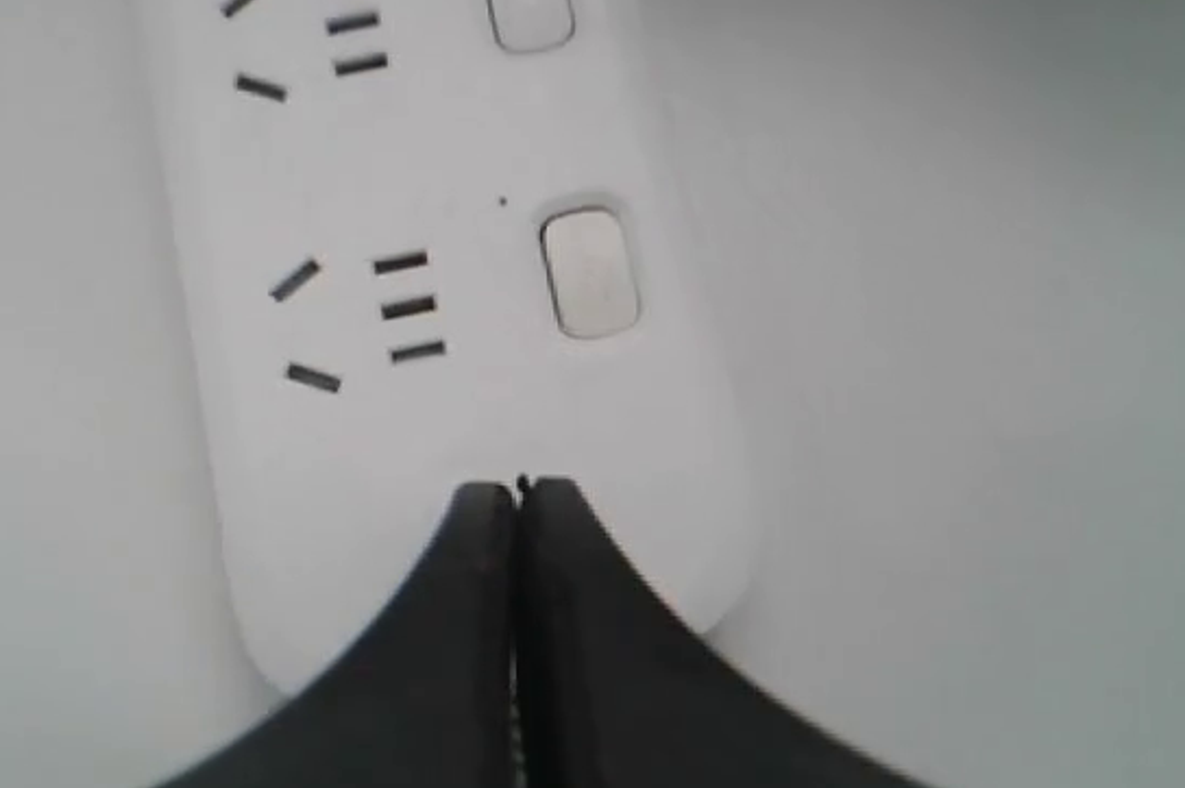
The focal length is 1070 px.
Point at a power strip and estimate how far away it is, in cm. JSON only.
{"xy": [441, 279], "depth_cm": 14.4}
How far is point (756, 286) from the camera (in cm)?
16.6
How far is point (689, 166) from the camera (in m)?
0.17
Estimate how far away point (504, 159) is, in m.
0.15
